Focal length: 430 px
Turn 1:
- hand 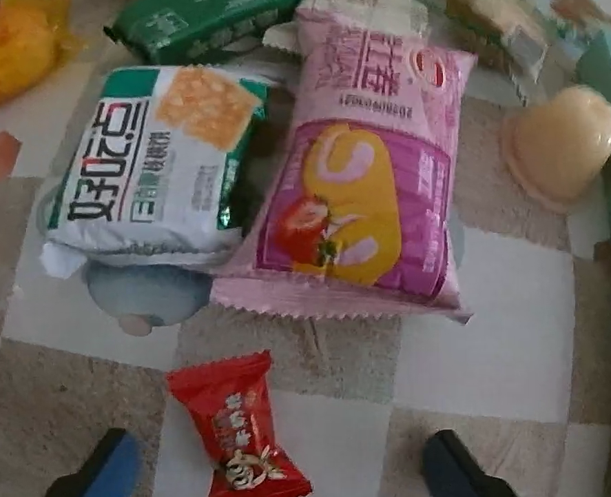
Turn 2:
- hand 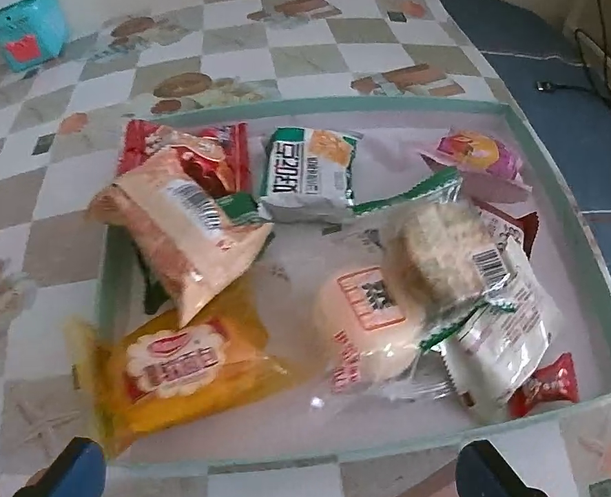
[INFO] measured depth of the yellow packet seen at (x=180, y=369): 17 centimeters
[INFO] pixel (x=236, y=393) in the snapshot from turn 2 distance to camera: 18 centimeters
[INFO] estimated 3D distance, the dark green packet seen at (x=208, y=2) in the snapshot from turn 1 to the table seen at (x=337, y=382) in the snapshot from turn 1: 15 centimeters
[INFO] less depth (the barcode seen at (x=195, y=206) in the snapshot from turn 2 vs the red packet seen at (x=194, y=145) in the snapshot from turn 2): the barcode
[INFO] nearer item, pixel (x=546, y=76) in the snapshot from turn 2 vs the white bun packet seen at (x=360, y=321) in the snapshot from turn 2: the white bun packet seen at (x=360, y=321) in the snapshot from turn 2
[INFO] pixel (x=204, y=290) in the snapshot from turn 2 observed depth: 19 centimeters
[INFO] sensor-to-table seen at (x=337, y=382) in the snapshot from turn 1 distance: 12 centimeters
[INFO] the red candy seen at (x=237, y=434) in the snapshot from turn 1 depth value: 10 centimeters
